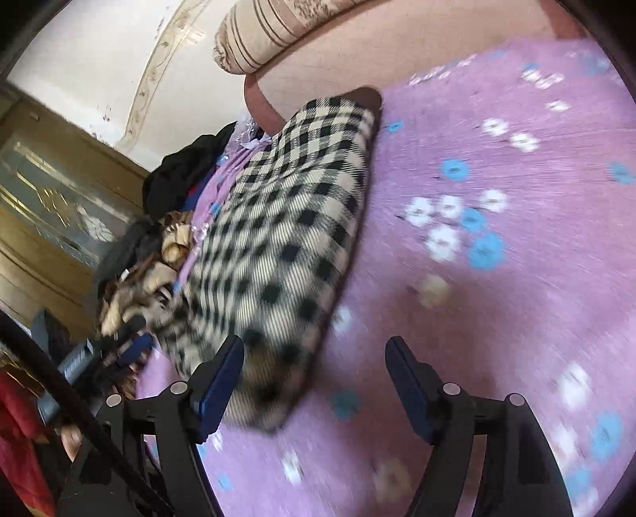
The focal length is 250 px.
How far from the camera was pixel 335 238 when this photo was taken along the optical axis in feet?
0.535

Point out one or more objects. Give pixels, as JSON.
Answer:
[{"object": "wooden cabinet", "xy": [51, 222]}]

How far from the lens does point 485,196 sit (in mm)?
138

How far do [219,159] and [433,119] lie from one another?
2.231ft

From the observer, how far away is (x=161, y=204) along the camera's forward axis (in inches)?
26.86

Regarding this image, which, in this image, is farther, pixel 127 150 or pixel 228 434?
pixel 127 150

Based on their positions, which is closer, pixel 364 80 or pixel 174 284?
pixel 364 80

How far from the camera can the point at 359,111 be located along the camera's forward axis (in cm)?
22.0

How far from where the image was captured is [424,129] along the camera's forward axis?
205mm

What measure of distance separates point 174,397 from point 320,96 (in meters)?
0.523

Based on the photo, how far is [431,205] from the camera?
0.545 feet

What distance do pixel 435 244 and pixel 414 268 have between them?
0.89 inches

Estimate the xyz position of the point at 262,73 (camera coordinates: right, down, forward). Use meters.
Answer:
(-0.112, -0.440, 0.392)

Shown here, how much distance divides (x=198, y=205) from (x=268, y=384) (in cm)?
59.5

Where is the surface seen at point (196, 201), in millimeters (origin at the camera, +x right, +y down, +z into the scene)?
(-350, -217, 649)

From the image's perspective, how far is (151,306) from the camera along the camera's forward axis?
1.508 ft

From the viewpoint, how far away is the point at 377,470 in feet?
0.343

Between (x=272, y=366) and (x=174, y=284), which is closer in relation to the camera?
(x=272, y=366)
